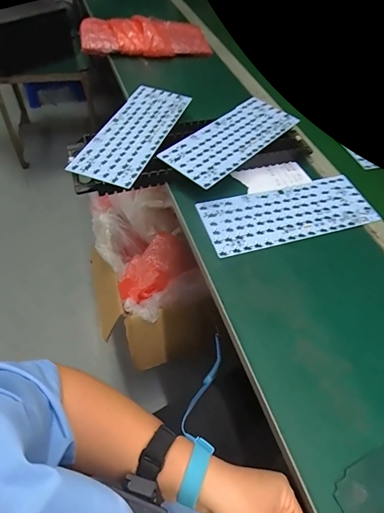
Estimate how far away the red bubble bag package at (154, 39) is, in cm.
90.7
